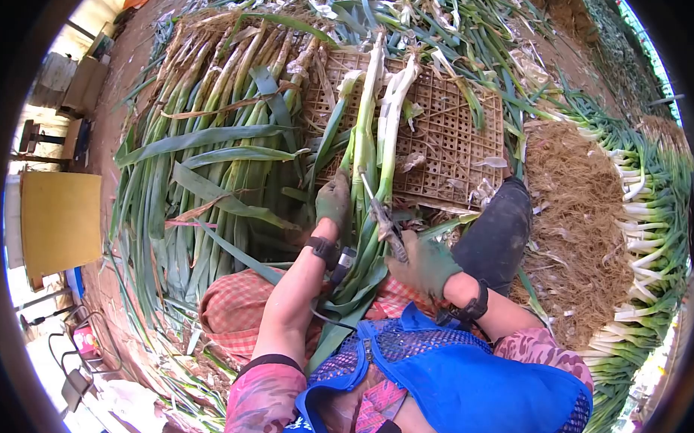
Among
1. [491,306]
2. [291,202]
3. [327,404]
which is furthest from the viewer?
[291,202]

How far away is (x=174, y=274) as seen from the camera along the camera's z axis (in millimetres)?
502

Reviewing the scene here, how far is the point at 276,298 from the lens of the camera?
34.3 centimetres

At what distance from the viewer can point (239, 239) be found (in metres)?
0.48

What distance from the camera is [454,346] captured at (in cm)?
22.2

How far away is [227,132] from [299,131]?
177 millimetres

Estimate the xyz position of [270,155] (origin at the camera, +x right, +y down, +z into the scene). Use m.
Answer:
(-0.165, -0.133, 0.468)

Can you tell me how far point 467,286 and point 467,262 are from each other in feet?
0.43

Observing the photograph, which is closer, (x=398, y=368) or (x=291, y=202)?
(x=398, y=368)

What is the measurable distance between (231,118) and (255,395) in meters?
0.54

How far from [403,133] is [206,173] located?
1.601 ft

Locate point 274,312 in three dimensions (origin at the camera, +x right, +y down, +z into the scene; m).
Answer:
(-0.114, 0.150, 0.327)

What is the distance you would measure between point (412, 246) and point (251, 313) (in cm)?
29.6

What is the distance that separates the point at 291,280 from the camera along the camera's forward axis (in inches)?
14.32

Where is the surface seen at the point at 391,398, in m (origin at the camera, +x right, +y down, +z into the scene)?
(0.043, 0.182, 0.174)

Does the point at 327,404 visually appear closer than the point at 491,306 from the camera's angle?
Yes

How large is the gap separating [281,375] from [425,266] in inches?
10.06

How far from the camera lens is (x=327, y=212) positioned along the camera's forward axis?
1.435 feet

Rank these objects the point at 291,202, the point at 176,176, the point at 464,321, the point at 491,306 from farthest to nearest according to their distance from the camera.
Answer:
1. the point at 291,202
2. the point at 176,176
3. the point at 464,321
4. the point at 491,306

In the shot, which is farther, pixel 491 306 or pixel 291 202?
pixel 291 202

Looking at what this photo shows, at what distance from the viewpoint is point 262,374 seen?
8.18 inches

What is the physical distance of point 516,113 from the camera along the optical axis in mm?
728

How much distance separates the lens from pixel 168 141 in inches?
15.87
